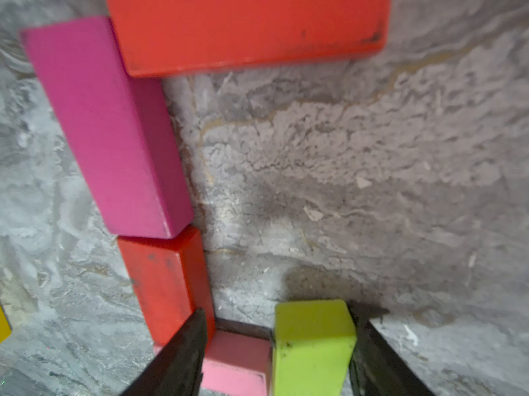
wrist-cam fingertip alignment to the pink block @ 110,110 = Left 4.6 cm, up 8.0 cm.
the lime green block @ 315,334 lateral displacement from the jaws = Right 1.4 cm.
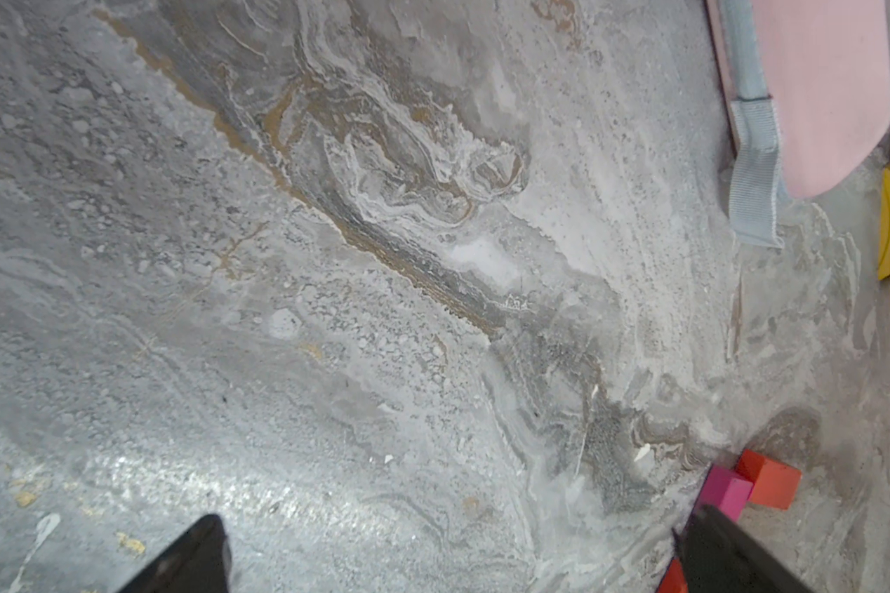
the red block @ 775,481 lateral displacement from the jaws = Right 21.8 cm.
